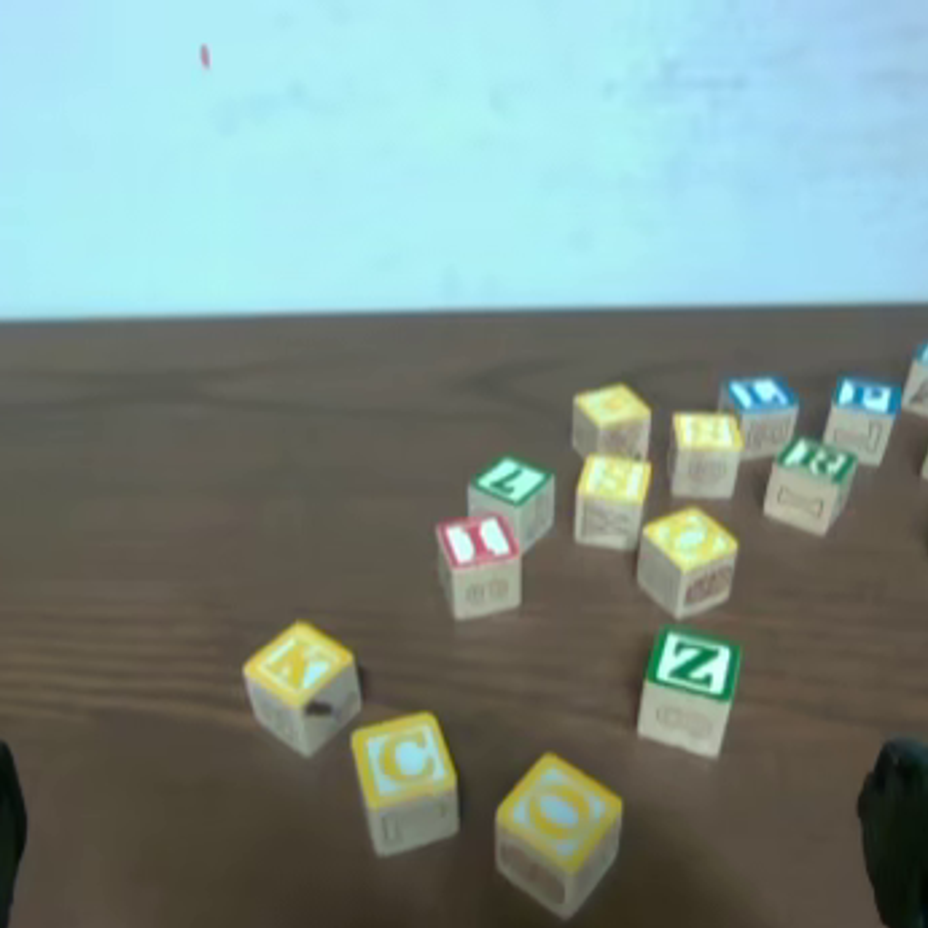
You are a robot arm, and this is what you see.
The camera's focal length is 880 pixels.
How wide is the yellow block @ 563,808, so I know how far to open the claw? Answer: Best guess: 1.2 inches.
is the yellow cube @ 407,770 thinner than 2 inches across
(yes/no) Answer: Yes.
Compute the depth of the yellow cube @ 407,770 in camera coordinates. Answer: Its depth is about 11.1 inches.
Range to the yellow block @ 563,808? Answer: Its depth is about 10.5 inches.
